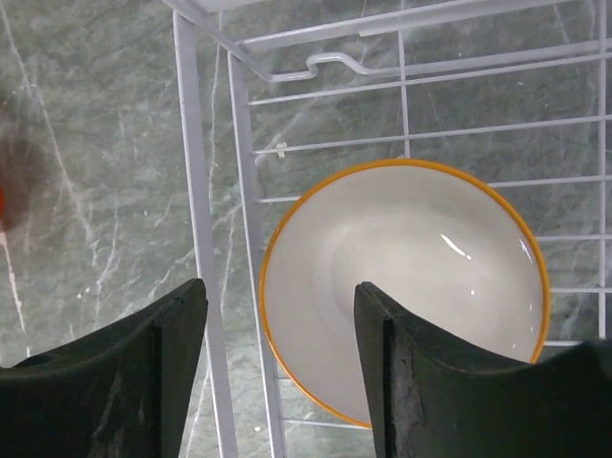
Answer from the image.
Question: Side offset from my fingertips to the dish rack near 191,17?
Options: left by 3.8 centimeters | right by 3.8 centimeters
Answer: left by 3.8 centimeters

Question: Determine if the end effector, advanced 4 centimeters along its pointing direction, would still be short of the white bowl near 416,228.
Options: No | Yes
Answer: No

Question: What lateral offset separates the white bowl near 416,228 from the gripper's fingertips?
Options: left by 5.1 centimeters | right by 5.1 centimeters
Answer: right by 5.1 centimeters

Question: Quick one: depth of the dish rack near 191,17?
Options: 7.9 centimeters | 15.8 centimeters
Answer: 15.8 centimeters

